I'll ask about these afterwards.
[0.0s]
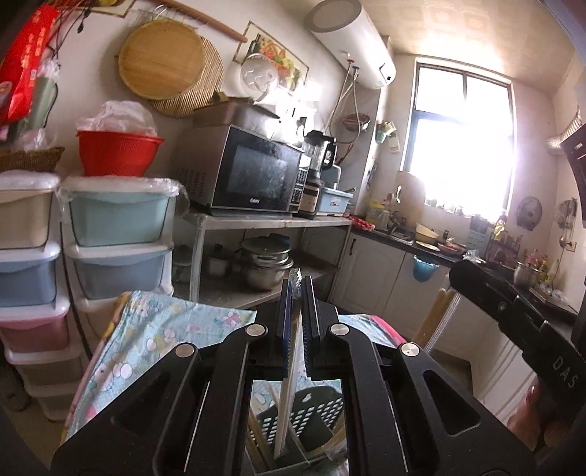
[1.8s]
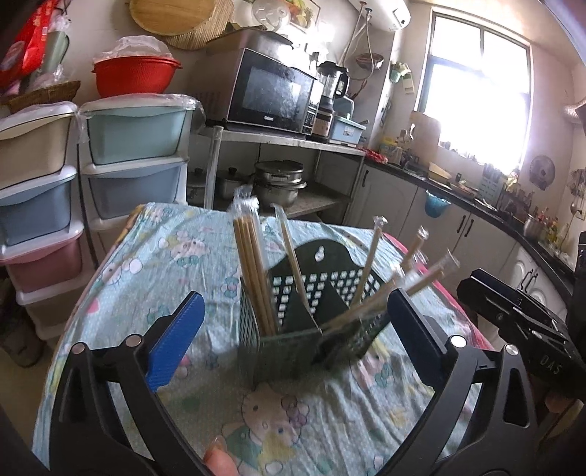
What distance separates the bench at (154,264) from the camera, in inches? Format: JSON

{"result_in": 14.0}

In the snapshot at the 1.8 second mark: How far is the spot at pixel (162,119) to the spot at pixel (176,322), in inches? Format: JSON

{"result_in": 23.3}

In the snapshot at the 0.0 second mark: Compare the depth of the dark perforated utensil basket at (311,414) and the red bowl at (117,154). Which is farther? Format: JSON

{"result": "red bowl"}

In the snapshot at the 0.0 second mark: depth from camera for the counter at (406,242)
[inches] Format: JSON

{"result_in": 54.5}

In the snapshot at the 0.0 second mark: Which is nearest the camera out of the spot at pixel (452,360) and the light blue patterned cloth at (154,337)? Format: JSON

{"result": "light blue patterned cloth at (154,337)"}

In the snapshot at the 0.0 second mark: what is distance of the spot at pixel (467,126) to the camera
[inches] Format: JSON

{"result_in": 58.7}

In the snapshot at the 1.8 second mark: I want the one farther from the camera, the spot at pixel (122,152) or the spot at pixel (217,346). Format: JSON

{"result": "spot at pixel (122,152)"}

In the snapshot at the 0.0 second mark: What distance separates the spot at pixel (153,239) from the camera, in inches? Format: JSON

{"result_in": 22.0}

